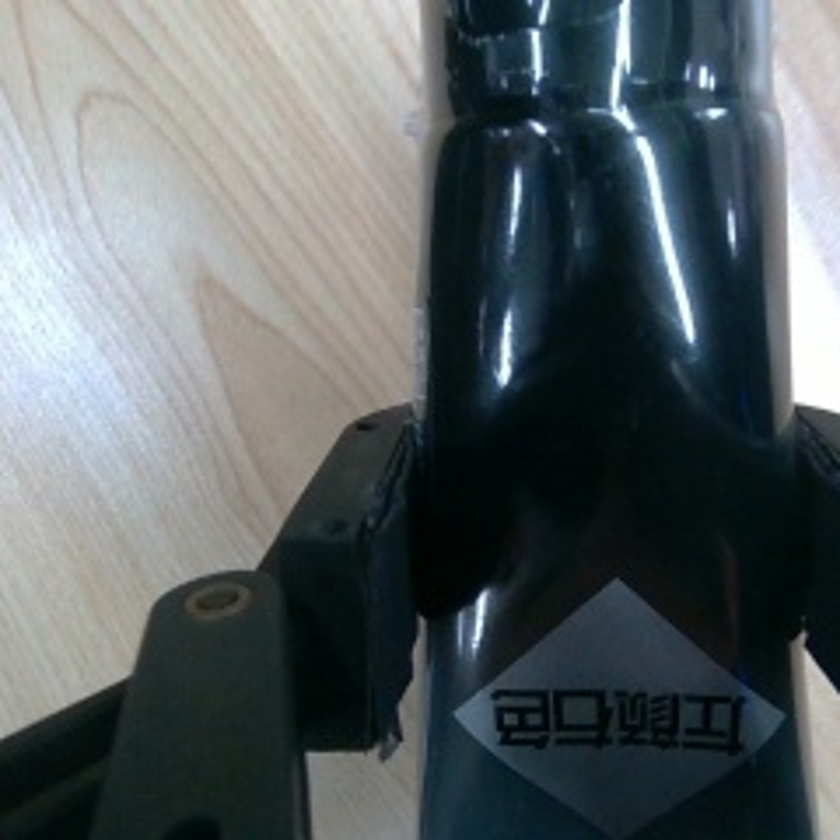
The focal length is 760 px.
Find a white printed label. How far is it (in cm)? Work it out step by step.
Pixel: (614, 715)
Opposite edges: (534, 649), (703, 785)
Apparent span = √((703 − 534)² + (785 − 649)²) = 217 px
Physical span ≈ 2.3 cm
Distance = focal length × physical span ÷ apparent span = 760 × 2.3 ÷ 217 = 8.1 cm
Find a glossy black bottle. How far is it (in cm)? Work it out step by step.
Pixel: (603, 400)
Opposite edges: (420, 423), (788, 413)
Apparent span = √((788 − 420)² + (423 − 413)²) = 368 px
Physical span ≈ 4.2 cm
Distance = focal length × physical span ÷ apparent span = 760 × 4.2 ÷ 368 = 8.7 cm
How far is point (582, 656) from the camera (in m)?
0.080
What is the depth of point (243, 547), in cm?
15.6
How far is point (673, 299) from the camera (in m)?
0.079
